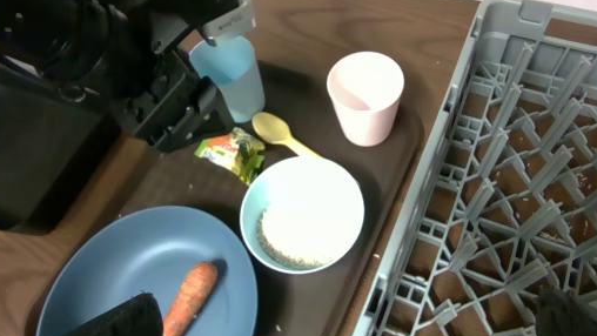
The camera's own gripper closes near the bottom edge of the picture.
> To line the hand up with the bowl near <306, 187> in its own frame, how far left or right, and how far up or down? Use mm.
left 39 millimeters / down 101 millimeters
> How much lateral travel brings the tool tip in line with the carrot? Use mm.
left 138 millimeters
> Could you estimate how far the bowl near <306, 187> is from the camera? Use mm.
408 millimeters
